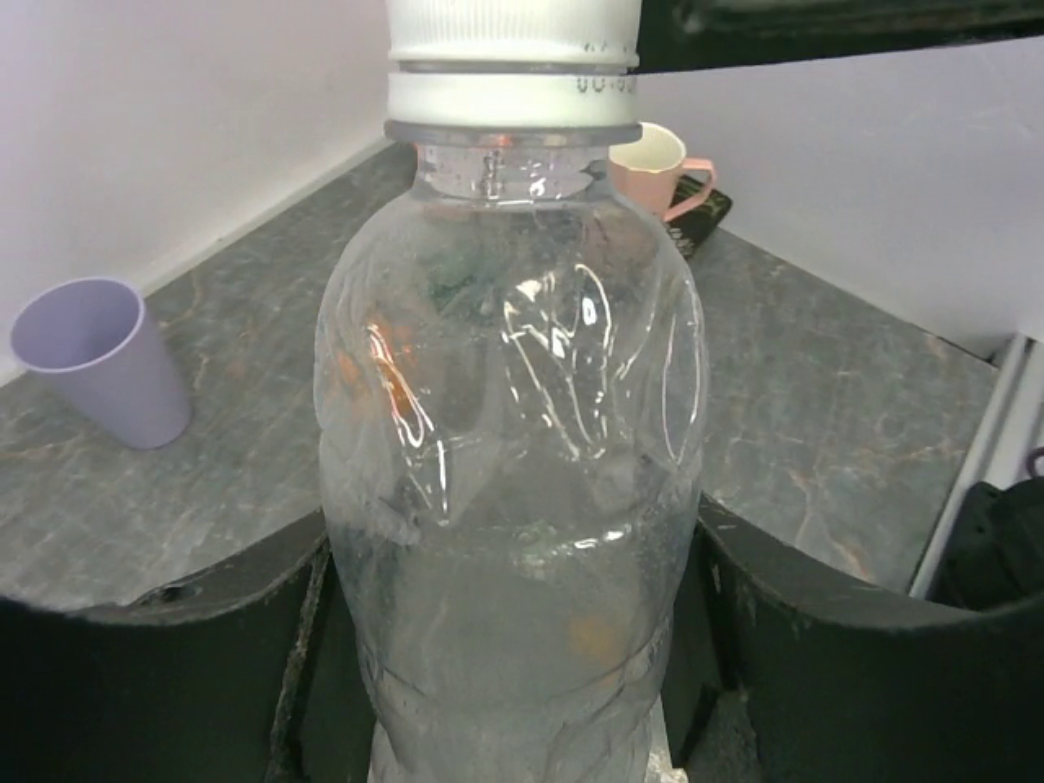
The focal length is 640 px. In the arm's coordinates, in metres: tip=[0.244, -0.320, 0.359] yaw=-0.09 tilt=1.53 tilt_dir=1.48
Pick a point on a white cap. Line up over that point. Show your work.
White cap: pixel (571, 33)
Spot straight below the gripper: (510, 735)
Error right in the picture ≈ 0.003 m
Error up in the picture ≈ -0.007 m, ignoring height (the point only appears above the landing spot because of the viewpoint)
Picture right, in the arm's axes = (cos(yaw), sin(yaw)) = (cos(-0.09), sin(-0.09)) = (0.996, -0.090)
Picture up, in the arm's axes = (-sin(yaw), cos(yaw)) = (0.090, 0.996)
Move = error right × picture right + error up × picture up = 0.003 × (0.996, -0.090) + (-0.007) × (0.090, 0.996) = (0.002, -0.007) m
Goal = tip + move = (0.244, -0.320) + (0.002, -0.007) = (0.246, -0.327) m
Length of the move = √(0.002² + (-0.007)²) = 0.007 m
Lined up to begin with (within 0.02 m)? 0.007 < 0.02, so yes
